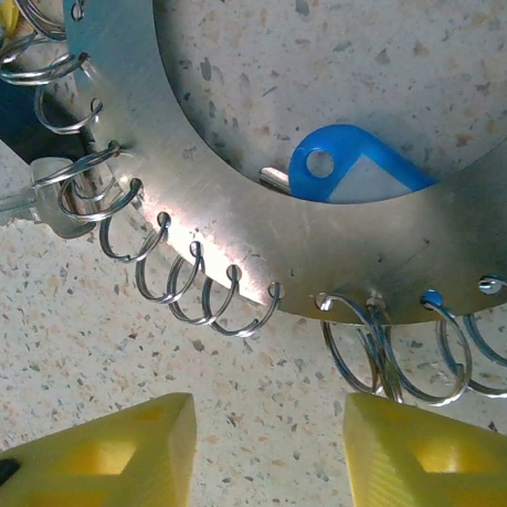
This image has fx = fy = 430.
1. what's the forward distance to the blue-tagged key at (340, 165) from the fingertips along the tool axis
About 2.1 cm.
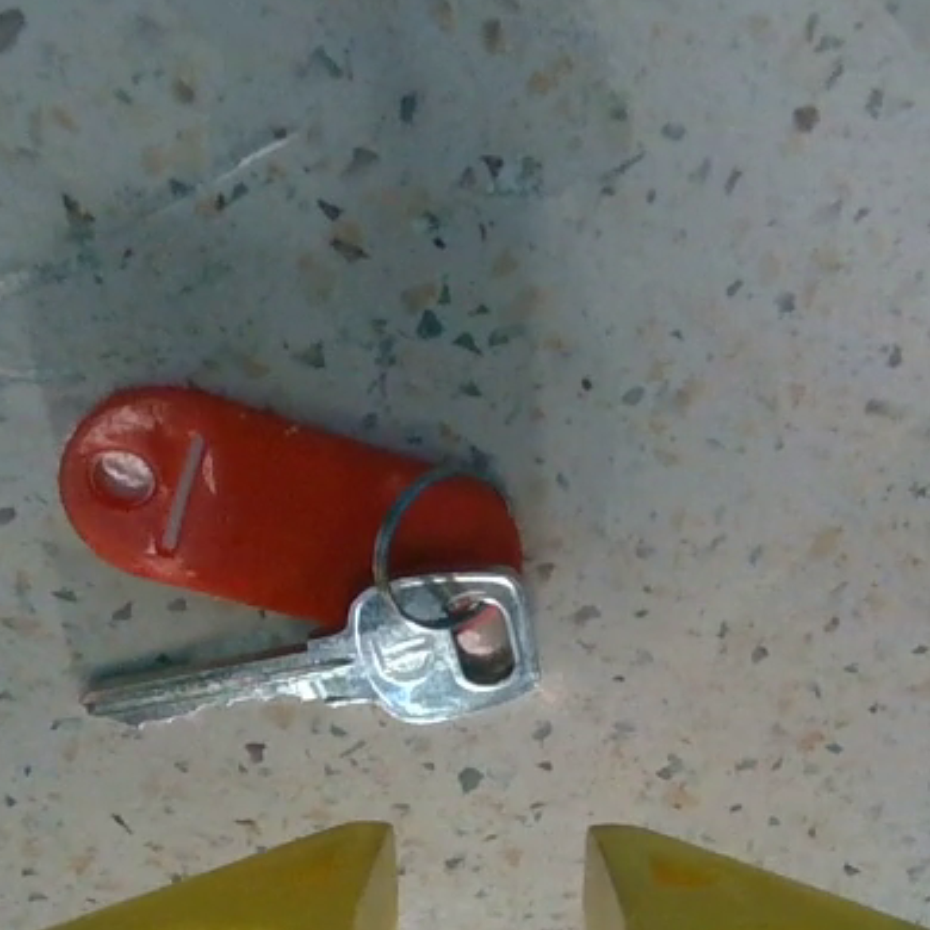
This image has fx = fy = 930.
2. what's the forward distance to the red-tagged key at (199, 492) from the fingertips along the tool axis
About 1.8 cm.
